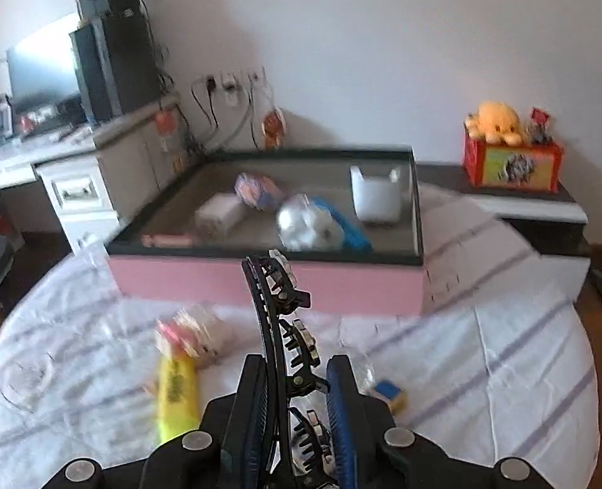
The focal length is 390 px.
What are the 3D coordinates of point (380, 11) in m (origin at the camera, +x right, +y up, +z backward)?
(0.271, 0.795, -1.120)

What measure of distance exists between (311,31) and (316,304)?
120.2 centimetres

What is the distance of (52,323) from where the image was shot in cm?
31.3

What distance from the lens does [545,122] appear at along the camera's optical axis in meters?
1.133

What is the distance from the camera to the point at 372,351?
10.25 inches

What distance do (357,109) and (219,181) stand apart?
37.77 inches

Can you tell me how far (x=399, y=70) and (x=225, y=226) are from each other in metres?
1.085

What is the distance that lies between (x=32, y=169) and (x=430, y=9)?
144.1 centimetres

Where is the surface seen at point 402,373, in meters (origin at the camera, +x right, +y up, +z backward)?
(0.067, -0.084, -0.240)

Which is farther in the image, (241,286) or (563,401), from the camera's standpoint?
(241,286)

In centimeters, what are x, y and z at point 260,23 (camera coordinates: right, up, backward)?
(-13.9, 79.3, -121.4)

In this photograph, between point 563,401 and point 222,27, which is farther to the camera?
point 222,27

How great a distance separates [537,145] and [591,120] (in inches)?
14.66

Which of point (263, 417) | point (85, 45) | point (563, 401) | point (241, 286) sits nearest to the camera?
point (263, 417)

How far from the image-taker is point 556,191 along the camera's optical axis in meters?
1.104

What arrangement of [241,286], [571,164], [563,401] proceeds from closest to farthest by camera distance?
[563,401], [241,286], [571,164]

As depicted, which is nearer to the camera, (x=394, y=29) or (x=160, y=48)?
(x=394, y=29)

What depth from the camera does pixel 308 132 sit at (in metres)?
1.409

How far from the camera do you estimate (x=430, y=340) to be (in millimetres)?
261

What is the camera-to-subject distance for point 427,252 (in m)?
0.354

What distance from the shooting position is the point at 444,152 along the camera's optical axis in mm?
1342

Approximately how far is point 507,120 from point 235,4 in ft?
3.290

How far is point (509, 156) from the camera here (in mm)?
1088
